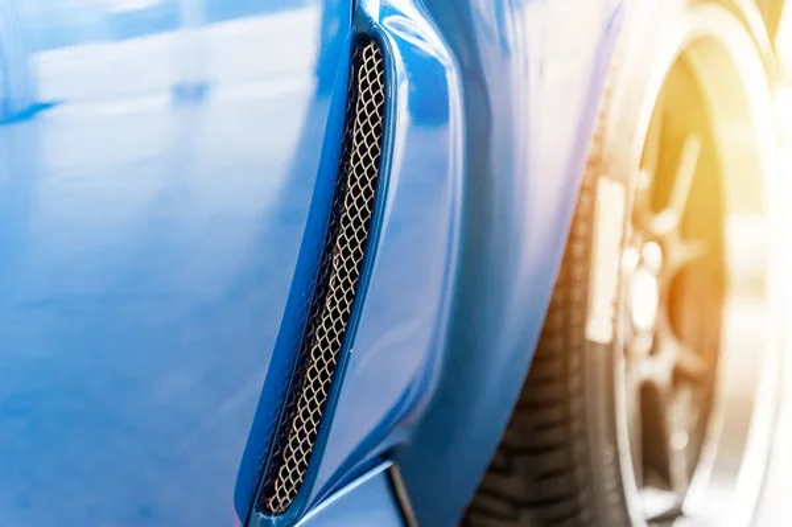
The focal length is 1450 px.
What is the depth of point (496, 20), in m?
1.011
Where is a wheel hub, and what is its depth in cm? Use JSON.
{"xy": [643, 285], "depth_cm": 132.2}
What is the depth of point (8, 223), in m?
0.869
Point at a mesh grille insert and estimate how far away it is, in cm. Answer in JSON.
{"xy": [331, 278], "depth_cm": 100.1}
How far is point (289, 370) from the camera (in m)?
0.992
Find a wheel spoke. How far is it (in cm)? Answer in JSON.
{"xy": [665, 431], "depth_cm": 138.8}
